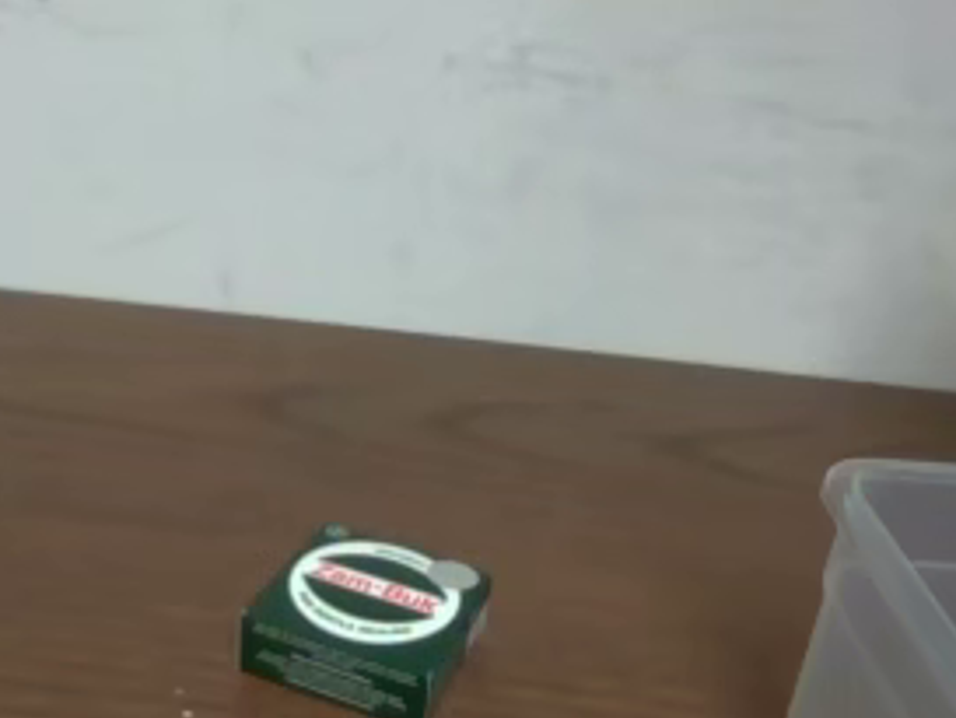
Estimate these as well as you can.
Depth to the green box, please. Measure in mm.
360mm.
Is the green box more than 30mm in width? Write 1 for yes and 0 for no.
1
